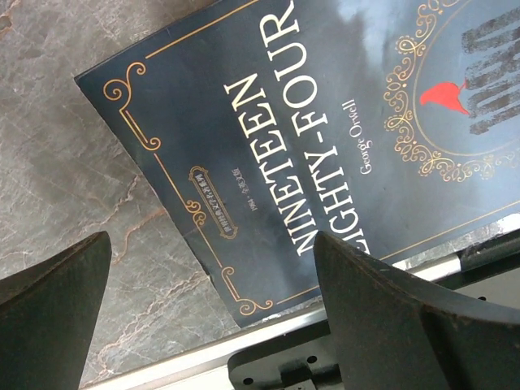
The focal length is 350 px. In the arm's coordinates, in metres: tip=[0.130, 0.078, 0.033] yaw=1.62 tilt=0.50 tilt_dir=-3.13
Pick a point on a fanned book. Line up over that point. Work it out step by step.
Fanned book: at (348, 118)
Spot straight below the gripper: (211, 229)
Gap right in the image ≈ 0.055 m
Gap up in the image ≈ 0.049 m
Image right, in the arm's axes = (cos(yaw), sin(yaw)) = (cos(1.62), sin(1.62)) = (-0.049, 0.999)
Image up, in the arm's axes = (-sin(yaw), cos(yaw)) = (-0.999, -0.049)
Move = gap right × image right + gap up × image up = 0.055 × (-0.049, 0.999) + 0.049 × (-0.999, -0.049) = (-0.052, 0.053) m
Target = tip + move = (0.130, 0.078) + (-0.052, 0.053) = (0.078, 0.131) m
Length of the move = √((-0.052)² + 0.053²) = 0.074 m
Lined up before moving (within 0.02 m)? 0.074 ≥ 0.02, so no
